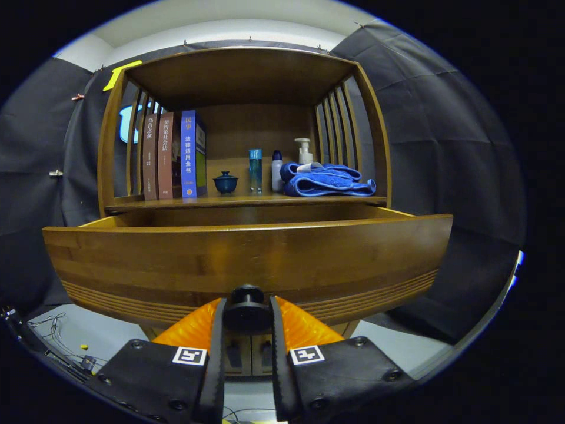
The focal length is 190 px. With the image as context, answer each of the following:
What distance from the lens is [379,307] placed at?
0.176 meters

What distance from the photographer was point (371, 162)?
2.871 feet

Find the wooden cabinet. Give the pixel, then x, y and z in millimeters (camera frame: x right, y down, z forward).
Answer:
(245, 76), at (-74, -407, 377)

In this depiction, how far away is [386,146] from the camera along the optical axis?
0.312 m

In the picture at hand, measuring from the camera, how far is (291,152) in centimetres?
62.6

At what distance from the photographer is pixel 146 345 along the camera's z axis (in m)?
0.050

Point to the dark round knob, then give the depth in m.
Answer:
[248, 307], 0.113 m

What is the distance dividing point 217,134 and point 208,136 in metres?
0.031

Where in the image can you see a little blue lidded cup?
(225, 182)

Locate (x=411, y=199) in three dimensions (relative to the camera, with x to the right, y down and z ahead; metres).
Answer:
(0.583, -0.070, 0.718)

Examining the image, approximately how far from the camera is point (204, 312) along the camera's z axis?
0.352 feet

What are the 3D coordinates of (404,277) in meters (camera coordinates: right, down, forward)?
(0.152, 0.085, 0.186)

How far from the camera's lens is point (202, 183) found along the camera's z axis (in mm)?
526

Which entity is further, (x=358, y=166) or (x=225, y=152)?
(x=225, y=152)

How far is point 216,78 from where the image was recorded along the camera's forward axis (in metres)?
0.362

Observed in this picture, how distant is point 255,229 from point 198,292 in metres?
0.081

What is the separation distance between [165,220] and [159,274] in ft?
0.625

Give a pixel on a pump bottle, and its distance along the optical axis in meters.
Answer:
[304,151], 0.549 meters

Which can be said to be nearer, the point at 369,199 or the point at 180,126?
the point at 369,199

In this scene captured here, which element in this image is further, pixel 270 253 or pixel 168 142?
pixel 168 142

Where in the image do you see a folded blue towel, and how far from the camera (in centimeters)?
(325, 180), 35.4 centimeters

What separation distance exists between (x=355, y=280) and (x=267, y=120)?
2.026 feet
